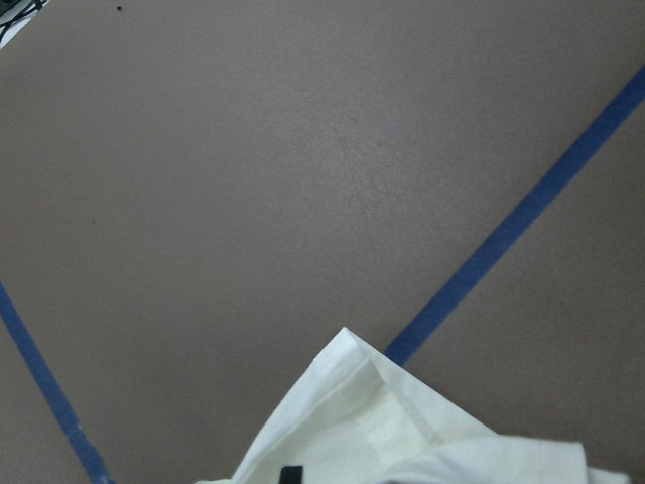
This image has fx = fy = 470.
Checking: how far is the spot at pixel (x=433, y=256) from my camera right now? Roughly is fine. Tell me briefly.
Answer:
The camera is separated from the spot at pixel (x=433, y=256) by 0.21 metres.
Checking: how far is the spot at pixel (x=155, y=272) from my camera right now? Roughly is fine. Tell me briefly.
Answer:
The camera is separated from the spot at pixel (x=155, y=272) by 0.26 metres.
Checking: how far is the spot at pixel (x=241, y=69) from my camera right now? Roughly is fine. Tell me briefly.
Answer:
The camera is separated from the spot at pixel (x=241, y=69) by 0.29 metres.
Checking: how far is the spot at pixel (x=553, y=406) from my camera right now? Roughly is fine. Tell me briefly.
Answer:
The camera is separated from the spot at pixel (x=553, y=406) by 0.18 metres.
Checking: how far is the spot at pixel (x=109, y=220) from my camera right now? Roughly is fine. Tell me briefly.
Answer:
The camera is separated from the spot at pixel (x=109, y=220) by 0.28 metres.
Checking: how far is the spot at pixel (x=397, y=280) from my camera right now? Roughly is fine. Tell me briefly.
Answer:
The camera is separated from the spot at pixel (x=397, y=280) by 0.21 metres.
